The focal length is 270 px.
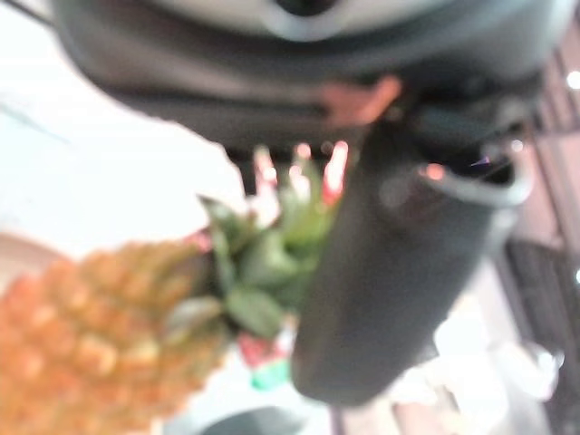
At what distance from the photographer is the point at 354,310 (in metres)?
0.065

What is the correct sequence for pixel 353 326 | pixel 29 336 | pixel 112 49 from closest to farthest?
pixel 112 49 < pixel 353 326 < pixel 29 336

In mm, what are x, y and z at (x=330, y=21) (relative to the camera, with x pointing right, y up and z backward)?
(4, 29, -39)

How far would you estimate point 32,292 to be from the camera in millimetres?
102

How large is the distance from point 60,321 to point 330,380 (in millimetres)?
100

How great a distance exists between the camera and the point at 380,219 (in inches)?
2.09

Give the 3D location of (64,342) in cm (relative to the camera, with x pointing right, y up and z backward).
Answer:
(-8.7, -4.2, -10.0)

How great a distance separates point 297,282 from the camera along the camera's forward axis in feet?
0.365

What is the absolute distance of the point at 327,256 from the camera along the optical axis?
6.8 centimetres

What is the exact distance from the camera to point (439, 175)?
4.8cm

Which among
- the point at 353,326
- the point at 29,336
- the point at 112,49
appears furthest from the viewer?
the point at 29,336

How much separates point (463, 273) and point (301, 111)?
45mm

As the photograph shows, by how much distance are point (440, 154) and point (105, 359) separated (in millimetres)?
130

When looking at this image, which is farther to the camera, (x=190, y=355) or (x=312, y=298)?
(x=190, y=355)

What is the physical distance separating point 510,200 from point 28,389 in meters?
0.152

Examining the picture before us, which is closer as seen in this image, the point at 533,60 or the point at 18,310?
the point at 533,60

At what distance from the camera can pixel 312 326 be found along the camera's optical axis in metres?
0.077

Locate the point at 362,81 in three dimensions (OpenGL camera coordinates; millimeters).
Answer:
(10, 25, -46)

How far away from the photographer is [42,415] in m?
0.094

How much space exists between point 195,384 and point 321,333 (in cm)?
7.6

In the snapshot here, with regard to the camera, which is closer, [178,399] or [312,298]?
[312,298]

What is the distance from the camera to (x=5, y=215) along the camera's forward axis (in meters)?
0.128

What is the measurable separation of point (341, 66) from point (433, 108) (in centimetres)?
2.0
